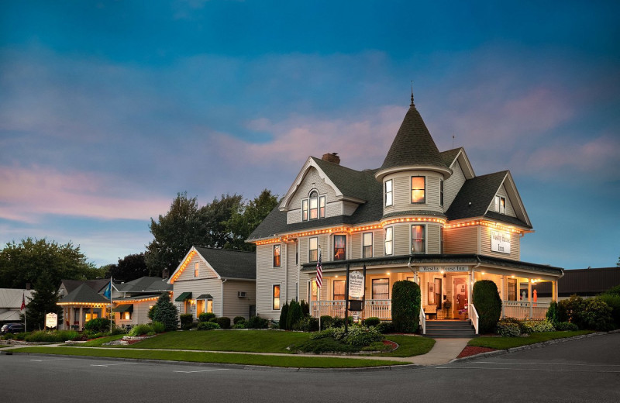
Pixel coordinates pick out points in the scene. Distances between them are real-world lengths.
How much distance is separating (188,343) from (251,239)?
13.5 metres

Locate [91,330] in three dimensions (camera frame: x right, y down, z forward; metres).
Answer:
(-19.31, 11.38, 50.53)

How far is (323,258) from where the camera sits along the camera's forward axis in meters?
39.6

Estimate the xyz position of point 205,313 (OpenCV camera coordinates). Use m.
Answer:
(-8.11, 8.71, 44.56)

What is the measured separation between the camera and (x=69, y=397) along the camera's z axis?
1296 centimetres

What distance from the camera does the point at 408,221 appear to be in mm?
34875

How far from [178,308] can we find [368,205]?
20.4 metres

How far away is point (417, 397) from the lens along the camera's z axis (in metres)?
12.4

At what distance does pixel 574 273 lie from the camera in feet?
184

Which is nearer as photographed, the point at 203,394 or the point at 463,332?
the point at 203,394

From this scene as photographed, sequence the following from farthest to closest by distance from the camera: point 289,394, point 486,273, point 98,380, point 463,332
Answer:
1. point 486,273
2. point 463,332
3. point 98,380
4. point 289,394

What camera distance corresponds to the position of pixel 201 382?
1597 centimetres

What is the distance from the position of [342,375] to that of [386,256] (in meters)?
15.4

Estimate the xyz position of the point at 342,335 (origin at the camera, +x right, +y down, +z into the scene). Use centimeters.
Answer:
(148, 621, 2645)

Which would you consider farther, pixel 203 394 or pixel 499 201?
pixel 499 201

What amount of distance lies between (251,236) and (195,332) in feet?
34.6

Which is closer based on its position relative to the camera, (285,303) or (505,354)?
(505,354)

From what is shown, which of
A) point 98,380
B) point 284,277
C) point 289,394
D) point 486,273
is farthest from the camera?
point 284,277

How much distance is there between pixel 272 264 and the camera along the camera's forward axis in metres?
44.4

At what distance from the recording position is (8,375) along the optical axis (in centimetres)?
1911

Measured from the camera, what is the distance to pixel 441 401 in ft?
39.3

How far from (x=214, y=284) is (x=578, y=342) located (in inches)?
1131

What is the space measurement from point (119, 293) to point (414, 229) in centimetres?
4642
